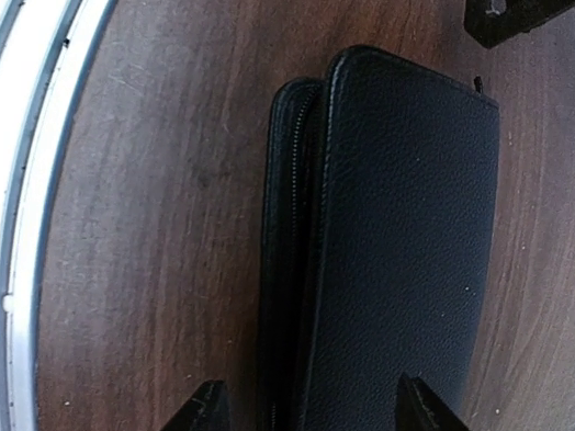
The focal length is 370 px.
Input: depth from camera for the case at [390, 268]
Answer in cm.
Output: Around 12.5 centimetres.
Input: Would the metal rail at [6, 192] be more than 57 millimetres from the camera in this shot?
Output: Yes.
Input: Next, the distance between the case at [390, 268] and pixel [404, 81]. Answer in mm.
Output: It comes to 65 millimetres.
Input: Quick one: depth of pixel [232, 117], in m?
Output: 0.145 metres, roughly.
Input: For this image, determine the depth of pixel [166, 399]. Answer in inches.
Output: 5.8 inches from the camera.
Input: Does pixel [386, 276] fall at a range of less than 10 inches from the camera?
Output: Yes.
